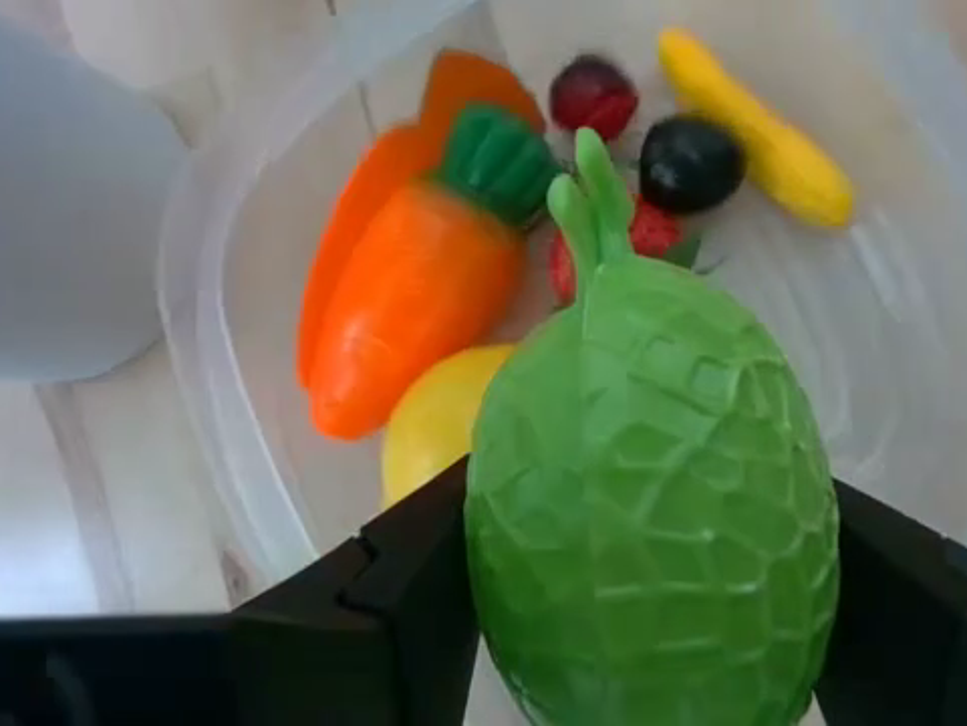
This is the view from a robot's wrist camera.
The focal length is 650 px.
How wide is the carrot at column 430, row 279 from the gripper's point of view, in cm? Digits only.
4.3
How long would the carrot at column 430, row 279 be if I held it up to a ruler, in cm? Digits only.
9.9
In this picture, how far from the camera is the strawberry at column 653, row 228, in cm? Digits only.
18.2
